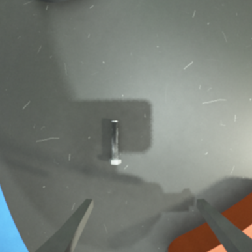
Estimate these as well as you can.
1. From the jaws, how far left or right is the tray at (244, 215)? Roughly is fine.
Right by 10 centimeters
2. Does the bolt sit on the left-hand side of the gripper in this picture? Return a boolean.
True
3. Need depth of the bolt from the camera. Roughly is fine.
Approximately 16 centimeters
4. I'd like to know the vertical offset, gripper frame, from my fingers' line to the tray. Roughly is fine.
Down by 3 centimeters
